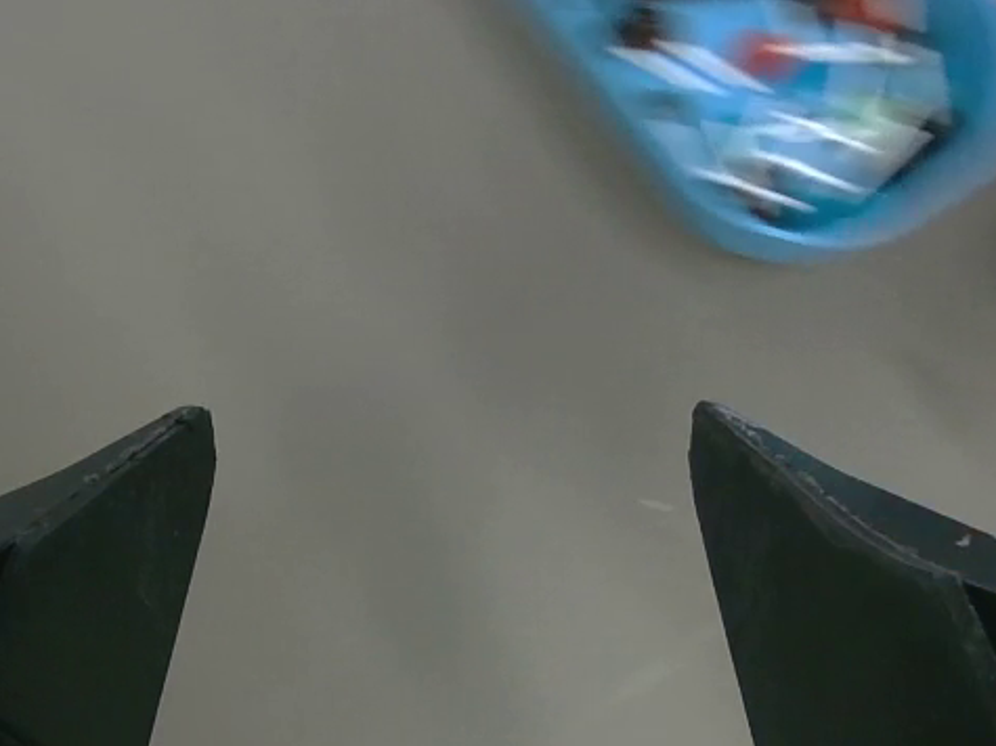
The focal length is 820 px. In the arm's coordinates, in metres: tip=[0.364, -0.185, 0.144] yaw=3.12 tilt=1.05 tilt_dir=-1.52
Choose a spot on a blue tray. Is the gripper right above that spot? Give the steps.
Blue tray: at (992, 40)
Spot straight below the gripper: (497, 441)
Offset right in the picture ≈ 0.144 m
Offset up in the picture ≈ 0.110 m
Picture right, in the arm's axes = (cos(yaw), sin(yaw)) = (cos(3.12), sin(3.12)) = (-1.000, 0.022)
Picture up, in the arm's axes = (-sin(yaw), cos(yaw)) = (-0.022, -1.000)
Move = offset right × picture right + offset up × picture up = 0.144 × (-1.000, 0.022) + 0.110 × (-0.022, -1.000) = (-0.146, -0.107) m
Goal = tip + move = (0.364, -0.185) + (-0.146, -0.107) = (0.218, -0.292) m
Distance to move = √((-0.146)² + (-0.107)²) = 0.181 m
Lined up (within 0.02 m)? 0.181 ≥ 0.02, so no
